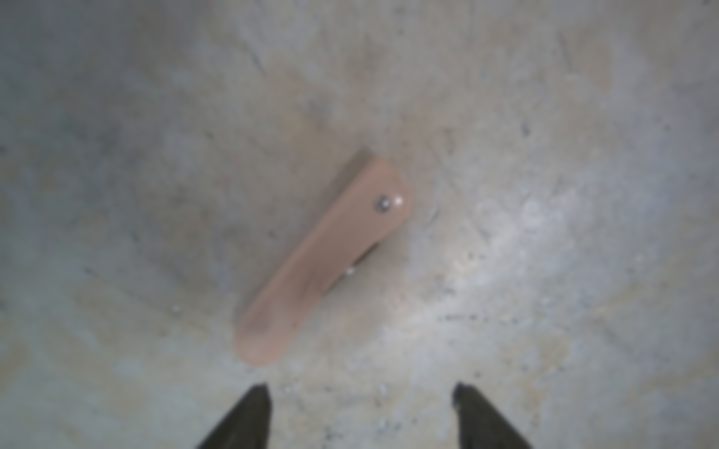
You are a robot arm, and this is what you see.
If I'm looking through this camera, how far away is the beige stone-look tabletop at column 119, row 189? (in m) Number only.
0.105
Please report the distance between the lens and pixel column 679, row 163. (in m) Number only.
0.098
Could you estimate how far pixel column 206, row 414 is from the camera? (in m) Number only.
0.143
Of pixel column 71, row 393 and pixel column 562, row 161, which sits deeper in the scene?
pixel column 71, row 393
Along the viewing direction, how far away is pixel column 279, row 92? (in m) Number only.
0.093
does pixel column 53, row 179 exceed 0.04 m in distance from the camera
Yes
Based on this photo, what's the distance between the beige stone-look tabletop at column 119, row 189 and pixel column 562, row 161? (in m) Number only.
0.163
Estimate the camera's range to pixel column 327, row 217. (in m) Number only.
0.106
